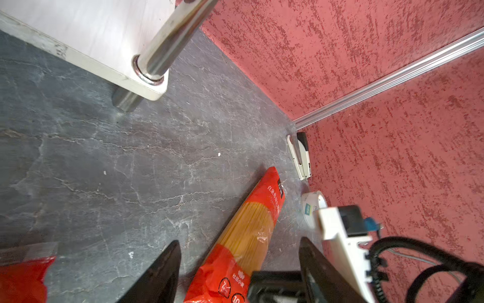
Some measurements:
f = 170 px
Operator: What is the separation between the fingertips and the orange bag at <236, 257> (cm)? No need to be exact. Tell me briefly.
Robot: Estimated at 16cm.
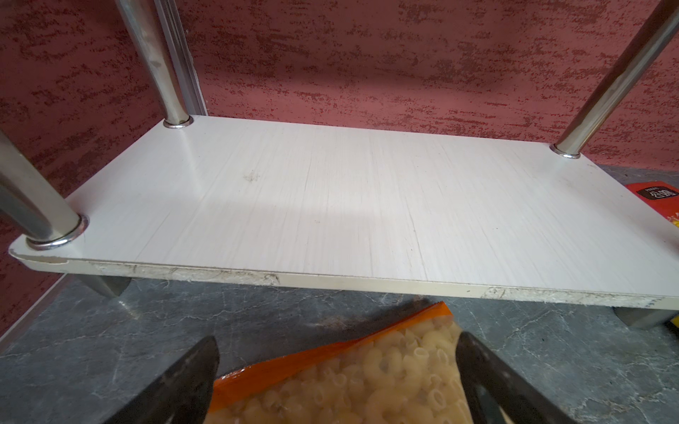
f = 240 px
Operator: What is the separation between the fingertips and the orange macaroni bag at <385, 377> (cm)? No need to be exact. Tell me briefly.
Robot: Estimated at 6cm.
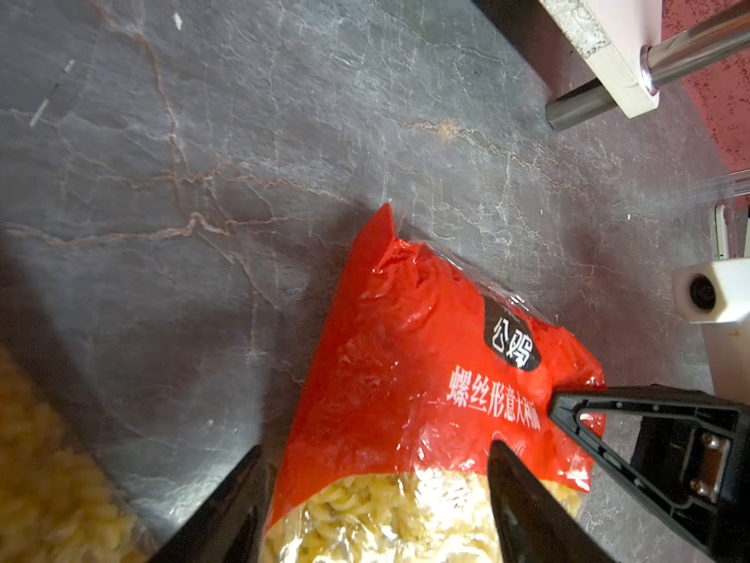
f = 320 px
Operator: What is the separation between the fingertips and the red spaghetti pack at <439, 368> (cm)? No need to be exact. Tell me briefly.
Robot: Estimated at 4cm.
